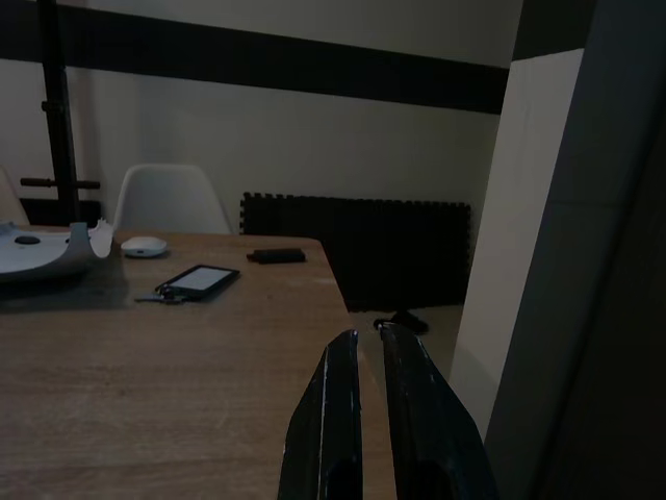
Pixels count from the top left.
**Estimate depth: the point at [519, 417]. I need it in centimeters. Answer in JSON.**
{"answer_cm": 72.5}

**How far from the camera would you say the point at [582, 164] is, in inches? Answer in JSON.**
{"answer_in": 23.3}

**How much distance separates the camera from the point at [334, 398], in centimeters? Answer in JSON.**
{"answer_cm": 7.7}

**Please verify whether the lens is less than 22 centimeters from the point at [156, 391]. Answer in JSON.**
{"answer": false}

